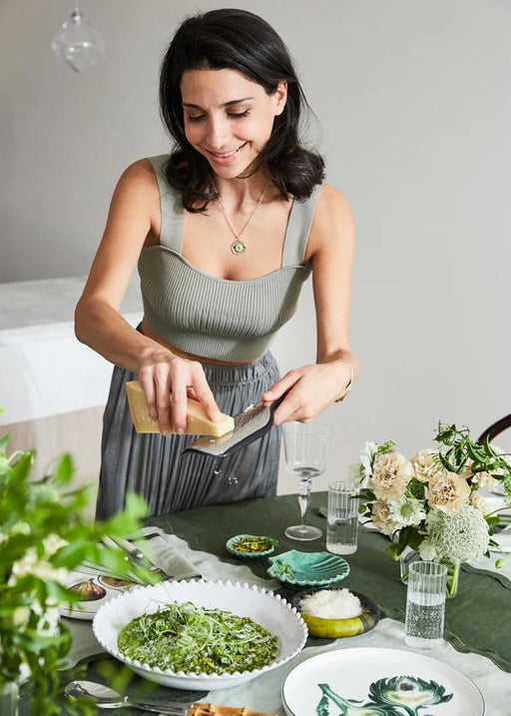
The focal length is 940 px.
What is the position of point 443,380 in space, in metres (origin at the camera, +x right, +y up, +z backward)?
(0.68, -0.08, -3.36)

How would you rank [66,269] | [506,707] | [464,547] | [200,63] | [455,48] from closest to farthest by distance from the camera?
[506,707] → [464,547] → [200,63] → [455,48] → [66,269]

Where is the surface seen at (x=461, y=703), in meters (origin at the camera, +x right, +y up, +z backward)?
(0.26, -0.44, -1.19)

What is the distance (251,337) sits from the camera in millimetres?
2184

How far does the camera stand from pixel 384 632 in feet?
4.57

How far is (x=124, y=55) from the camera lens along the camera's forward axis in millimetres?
4367

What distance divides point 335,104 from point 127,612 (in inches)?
101

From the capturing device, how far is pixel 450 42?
10.3 feet

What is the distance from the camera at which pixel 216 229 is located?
7.00 ft

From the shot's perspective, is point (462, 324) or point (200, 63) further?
point (462, 324)

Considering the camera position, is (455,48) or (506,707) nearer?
(506,707)

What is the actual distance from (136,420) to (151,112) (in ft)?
9.66

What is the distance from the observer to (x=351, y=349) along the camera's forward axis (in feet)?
11.8

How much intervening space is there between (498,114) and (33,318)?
1736 millimetres

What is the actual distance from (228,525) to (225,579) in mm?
259

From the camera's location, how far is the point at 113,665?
1.26 m

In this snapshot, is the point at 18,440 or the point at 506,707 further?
the point at 18,440

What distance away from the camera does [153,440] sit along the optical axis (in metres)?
2.12

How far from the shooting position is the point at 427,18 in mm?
3184

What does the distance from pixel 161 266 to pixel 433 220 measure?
1.46 m

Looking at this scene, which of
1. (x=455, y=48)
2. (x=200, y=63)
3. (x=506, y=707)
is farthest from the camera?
(x=455, y=48)

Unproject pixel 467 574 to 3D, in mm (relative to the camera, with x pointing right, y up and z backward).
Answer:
(369, -377, -1627)

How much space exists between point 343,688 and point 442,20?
254 cm
